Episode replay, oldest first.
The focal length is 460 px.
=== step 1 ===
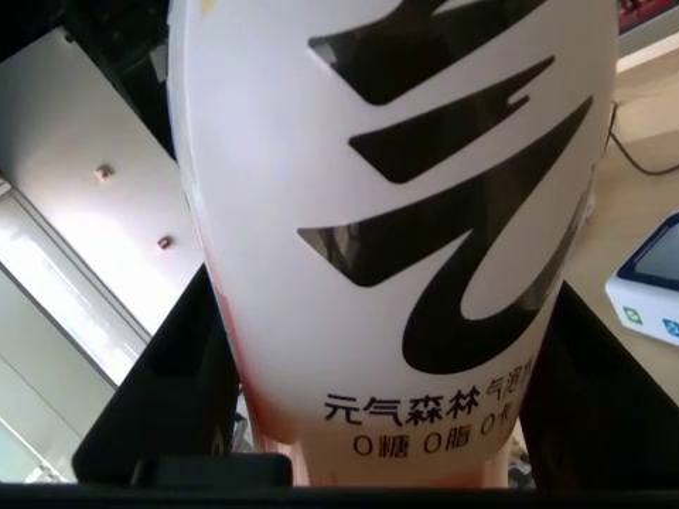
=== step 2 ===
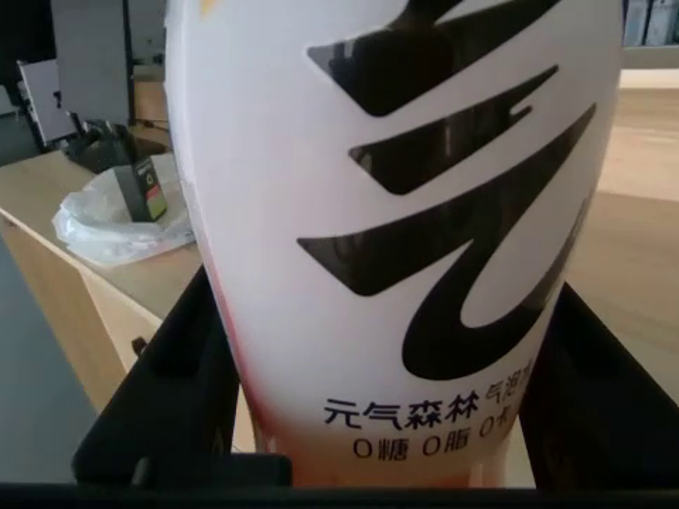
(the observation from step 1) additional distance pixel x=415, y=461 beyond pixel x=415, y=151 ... 0.026 m
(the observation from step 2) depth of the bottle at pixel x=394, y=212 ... 0.056 m
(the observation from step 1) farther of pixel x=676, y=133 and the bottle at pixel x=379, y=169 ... pixel x=676, y=133
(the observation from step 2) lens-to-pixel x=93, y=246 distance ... 0.570 m
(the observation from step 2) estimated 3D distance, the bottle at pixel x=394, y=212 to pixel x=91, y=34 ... 1.149 m
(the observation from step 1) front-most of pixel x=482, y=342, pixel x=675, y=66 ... pixel x=482, y=342
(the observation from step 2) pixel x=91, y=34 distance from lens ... 0.964 m
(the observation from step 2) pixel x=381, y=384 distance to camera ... 0.070 m
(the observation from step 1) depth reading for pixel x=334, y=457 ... 0.080 m
